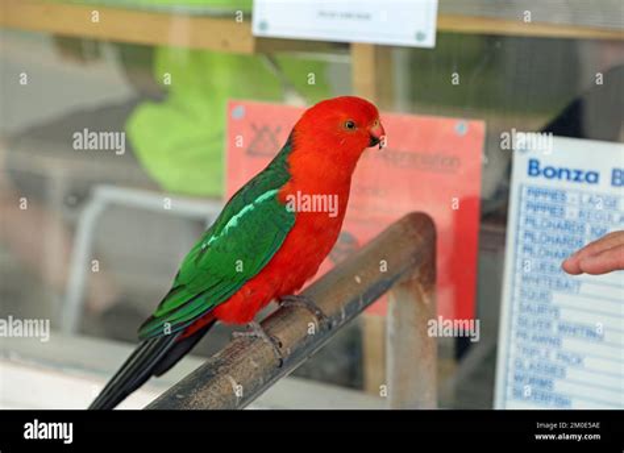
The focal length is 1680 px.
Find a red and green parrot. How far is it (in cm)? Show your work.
Position in the image: (258, 241)
Edge pixels: (111, 407), (374, 107)
Apparent size = sqrt((374 - 111)^2 + (407 - 107)^2) = 399 px
Physical size: about 42.2 cm
Distance = focal length * physical size / apparent size = 1680 * 42.2 / 399 = 177.7 cm
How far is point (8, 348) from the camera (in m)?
2.354
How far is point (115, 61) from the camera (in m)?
2.318
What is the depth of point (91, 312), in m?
2.405
